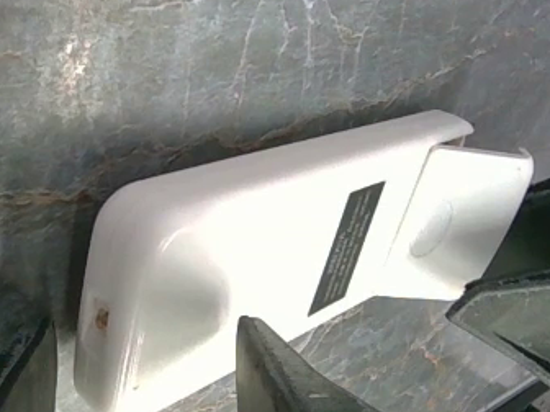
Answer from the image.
1. Work out how far the spot at <200, 322> is from the camera's viewpoint.
about 14.7 centimetres
2. Can you tell if the spot at <7, 115> is closer to the camera than the spot at <192, 72>? (yes/no)
yes
3. What's the distance to the spot at <218, 205> from the camera position?
about 13.6 centimetres
